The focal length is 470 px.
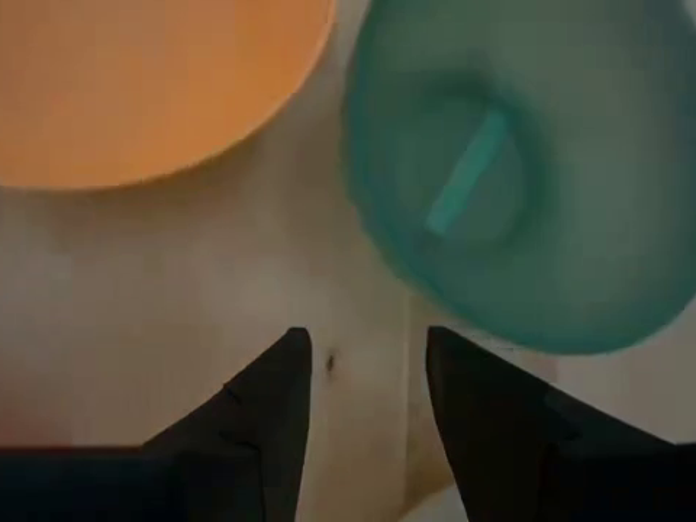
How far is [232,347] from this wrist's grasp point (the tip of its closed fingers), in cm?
10.5

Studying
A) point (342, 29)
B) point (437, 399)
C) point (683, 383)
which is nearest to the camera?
point (437, 399)

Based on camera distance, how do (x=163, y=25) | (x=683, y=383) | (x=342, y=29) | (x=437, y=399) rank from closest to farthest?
(x=437, y=399) < (x=163, y=25) < (x=342, y=29) < (x=683, y=383)

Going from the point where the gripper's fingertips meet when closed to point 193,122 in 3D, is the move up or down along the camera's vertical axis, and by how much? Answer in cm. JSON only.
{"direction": "up", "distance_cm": 7.6}

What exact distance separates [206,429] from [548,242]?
209 mm

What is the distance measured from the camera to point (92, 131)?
180 millimetres

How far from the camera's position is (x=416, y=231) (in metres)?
0.23

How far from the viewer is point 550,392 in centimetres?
7.4

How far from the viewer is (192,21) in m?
0.20

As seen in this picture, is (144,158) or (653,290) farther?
(653,290)

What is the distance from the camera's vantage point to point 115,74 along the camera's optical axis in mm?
186

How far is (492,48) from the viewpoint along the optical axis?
0.23m

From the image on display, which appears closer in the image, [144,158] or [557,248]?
[144,158]

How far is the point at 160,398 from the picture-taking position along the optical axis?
0.19 m

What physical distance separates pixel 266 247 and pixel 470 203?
0.347ft

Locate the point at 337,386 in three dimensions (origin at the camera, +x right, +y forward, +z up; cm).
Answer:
(-0.5, 21.1, -5.7)

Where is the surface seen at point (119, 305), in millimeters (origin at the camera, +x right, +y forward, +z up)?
(-91, 184, -18)

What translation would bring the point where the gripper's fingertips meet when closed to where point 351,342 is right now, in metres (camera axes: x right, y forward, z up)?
(-0.005, 0.106, -0.017)

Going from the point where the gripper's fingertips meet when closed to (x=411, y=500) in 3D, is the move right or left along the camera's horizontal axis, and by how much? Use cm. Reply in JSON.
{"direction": "right", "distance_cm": 2.3}

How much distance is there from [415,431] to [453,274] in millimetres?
76

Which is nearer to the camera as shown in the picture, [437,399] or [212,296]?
[437,399]

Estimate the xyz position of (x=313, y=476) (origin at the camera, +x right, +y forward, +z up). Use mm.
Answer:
(-15, 204, -95)

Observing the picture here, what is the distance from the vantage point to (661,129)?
0.721 ft

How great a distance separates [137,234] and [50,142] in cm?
4.6

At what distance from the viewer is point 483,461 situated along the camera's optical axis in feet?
0.25

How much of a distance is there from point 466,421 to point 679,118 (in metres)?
0.21
